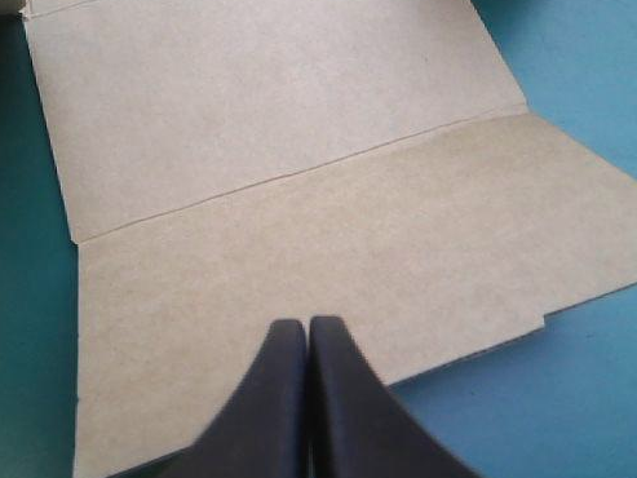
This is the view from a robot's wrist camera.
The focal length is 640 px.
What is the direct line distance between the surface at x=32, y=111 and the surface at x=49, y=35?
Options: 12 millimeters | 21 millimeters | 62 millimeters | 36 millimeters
36 millimeters
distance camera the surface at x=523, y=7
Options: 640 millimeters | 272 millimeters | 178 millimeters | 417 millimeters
272 millimeters
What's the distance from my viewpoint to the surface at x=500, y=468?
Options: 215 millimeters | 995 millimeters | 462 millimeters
215 millimeters
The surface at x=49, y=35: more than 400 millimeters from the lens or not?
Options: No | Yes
No
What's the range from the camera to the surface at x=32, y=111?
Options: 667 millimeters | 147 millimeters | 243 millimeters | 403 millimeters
243 millimeters
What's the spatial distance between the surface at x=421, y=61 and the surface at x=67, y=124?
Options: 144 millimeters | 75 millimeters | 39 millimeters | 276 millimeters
144 millimeters
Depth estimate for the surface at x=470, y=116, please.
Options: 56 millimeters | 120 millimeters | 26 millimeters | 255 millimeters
255 millimeters
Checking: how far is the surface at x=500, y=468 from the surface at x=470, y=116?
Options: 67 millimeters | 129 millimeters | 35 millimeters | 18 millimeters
129 millimeters
